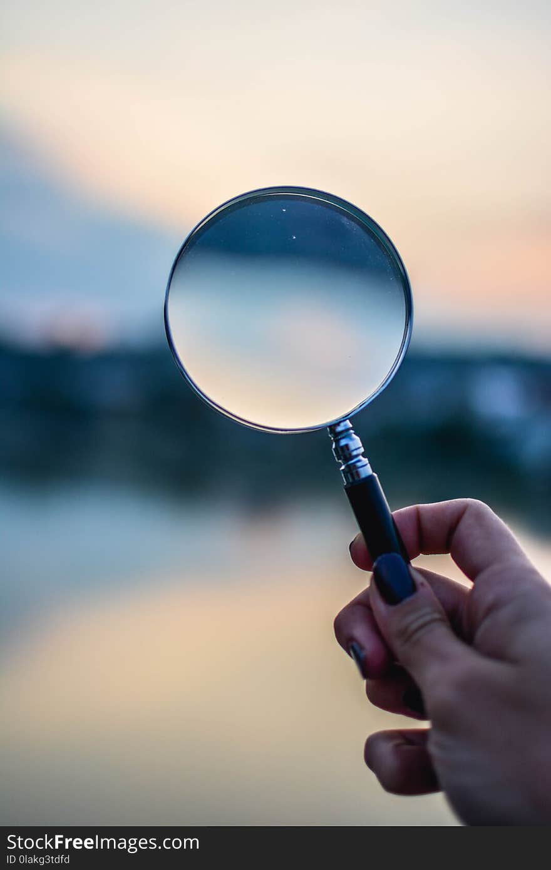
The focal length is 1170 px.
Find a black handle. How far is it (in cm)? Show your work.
Pixel: (375, 517)
Endpoints: (359, 480), (407, 562)
Apparent size = √((407 − 359)² + (562 − 480)²) = 95 px
Real size ≈ 2.7 cm
Distance = focal length × real size / apparent size = 1170 × 2.7 / 95 = 33.3 cm
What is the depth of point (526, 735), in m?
0.300
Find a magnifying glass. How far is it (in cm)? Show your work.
Pixel: (295, 325)
Endpoints: (240, 198), (407, 560)
Apparent size = √((407 − 240)² + (560 − 198)²) = 399 px
Real size ≈ 12.7 cm
Distance = focal length × real size / apparent size = 1170 × 12.7 / 399 = 37.2 cm
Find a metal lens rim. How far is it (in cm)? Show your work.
Pixel: (349, 211)
Endpoints: (245, 425), (337, 198)
Apparent size = √((337 − 245)² + (425 − 198)²) = 245 px
Real size ≈ 7.7 cm
Distance = focal length × real size / apparent size = 1170 × 7.7 / 245 = 36.8 cm
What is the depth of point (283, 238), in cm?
37.7
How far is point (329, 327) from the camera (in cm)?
39.0
